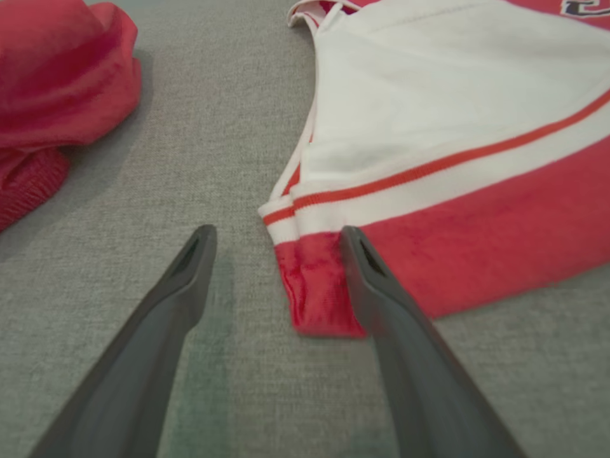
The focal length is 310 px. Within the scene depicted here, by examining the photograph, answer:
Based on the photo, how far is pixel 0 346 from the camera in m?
0.10

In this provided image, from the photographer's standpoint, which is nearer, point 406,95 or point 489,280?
point 489,280

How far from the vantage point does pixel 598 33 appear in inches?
5.06

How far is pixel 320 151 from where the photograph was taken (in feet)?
0.39

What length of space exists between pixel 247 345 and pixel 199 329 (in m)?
0.02

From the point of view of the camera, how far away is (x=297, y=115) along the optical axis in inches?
5.67

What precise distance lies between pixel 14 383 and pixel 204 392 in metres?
0.07

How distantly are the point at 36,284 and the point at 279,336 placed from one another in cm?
9.9

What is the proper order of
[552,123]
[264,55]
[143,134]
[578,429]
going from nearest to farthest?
1. [578,429]
2. [552,123]
3. [143,134]
4. [264,55]

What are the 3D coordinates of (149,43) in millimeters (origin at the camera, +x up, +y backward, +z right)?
(136, -209, -113)

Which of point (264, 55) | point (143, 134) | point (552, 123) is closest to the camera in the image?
point (552, 123)

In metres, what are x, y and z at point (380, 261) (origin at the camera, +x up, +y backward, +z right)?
(-0.009, -0.090, 0.021)

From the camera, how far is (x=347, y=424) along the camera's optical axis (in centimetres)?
8.5

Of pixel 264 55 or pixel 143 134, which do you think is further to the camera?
pixel 264 55

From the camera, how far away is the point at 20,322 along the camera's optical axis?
103 mm

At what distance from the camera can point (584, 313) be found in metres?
0.09

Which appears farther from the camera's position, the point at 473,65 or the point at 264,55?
the point at 264,55

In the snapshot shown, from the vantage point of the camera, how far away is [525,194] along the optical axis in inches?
4.08

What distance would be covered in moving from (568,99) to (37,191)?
0.22 meters

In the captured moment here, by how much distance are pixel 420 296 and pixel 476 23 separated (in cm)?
12.7

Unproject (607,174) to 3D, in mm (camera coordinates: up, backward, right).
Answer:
(17, -104, 95)

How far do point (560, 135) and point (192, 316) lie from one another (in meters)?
0.13

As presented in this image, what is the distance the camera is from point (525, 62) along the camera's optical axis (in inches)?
5.18
